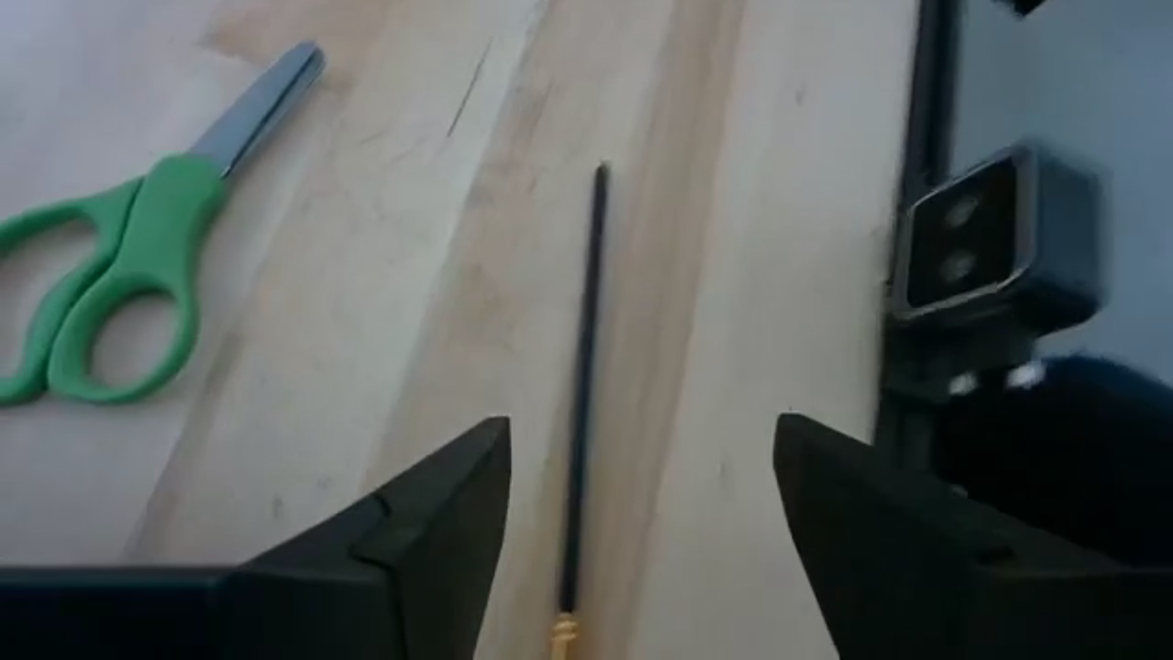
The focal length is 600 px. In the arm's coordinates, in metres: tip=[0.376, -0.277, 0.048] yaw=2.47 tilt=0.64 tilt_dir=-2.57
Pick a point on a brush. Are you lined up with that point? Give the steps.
Brush: pixel (585, 396)
Spot straight below the gripper: (580, 457)
Gap right in the image ≈ 0.002 m
Gap up in the image ≈ 0.017 m
Image right, in the arm's axes = (cos(yaw), sin(yaw)) = (cos(2.47), sin(2.47)) = (-0.783, 0.622)
Image up, in the arm's axes = (-sin(yaw), cos(yaw)) = (-0.622, -0.783)
Move = gap right · image right + gap up · image up = 0.002 · (-0.783, 0.622) + 0.017 · (-0.622, -0.783) = (-0.012, -0.012) m
New position = tip + move = (0.376, -0.277) + (-0.012, -0.012) = (0.364, -0.289) m
Distance to move = √((-0.012)² + (-0.012)²) = 0.017 m
Lined up (within 0.02 m)? 0.017 < 0.02, so yes
